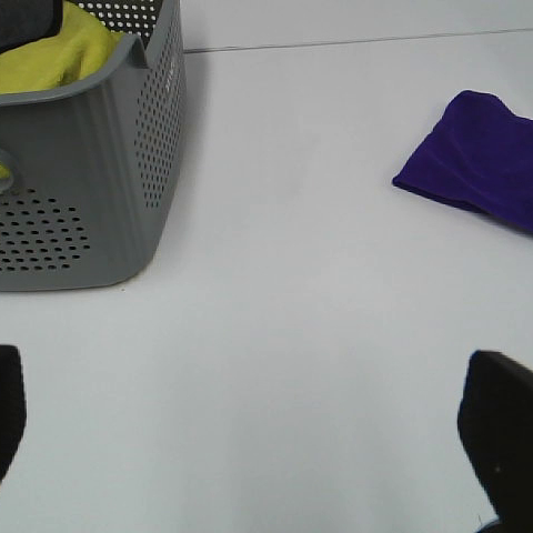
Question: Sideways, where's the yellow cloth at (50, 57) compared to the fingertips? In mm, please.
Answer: left by 149 mm

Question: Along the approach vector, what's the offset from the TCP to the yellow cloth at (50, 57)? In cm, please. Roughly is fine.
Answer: 36 cm

